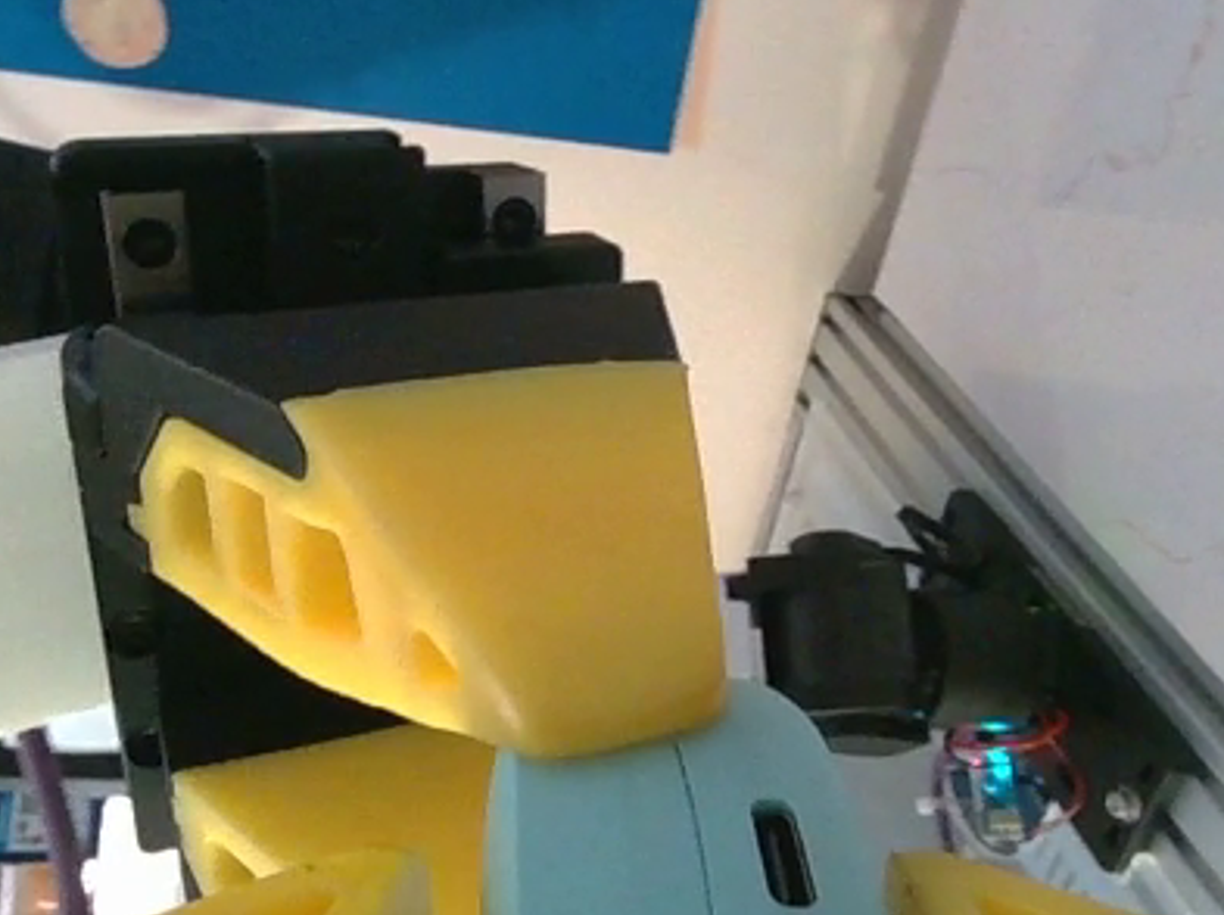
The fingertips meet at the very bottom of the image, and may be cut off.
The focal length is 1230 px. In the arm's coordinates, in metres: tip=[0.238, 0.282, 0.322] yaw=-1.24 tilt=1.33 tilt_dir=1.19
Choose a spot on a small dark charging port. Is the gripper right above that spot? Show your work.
Small dark charging port: pixel (777, 857)
Going straight down, the gripper lands: right of the image
Error right in the image: about 0.016 m, after correcting for the viewing angle (in raw pixels, the point is left of the landing spot)
Error up in the image: about 0.005 m
Image right, in the arm's axes = (cos(yaw), sin(yaw)) = (cos(-1.24), sin(-1.24)) = (0.325, -0.946)
Image up, in the arm's axes = (-sin(yaw), cos(yaw)) = (0.946, 0.325)
Move = error right * image right + error up * image up = 0.016 * (0.325, -0.946) + 0.005 * (0.946, 0.325) = (0.010, -0.014) m
New position = tip + move = (0.238, 0.282) + (0.010, -0.014) = (0.248, 0.268) m
Length of the move = sqrt(0.010^2 + (-0.014)^2) = 0.017 m
Lined up (within 0.02 m)? 0.017 < 0.02, so yes
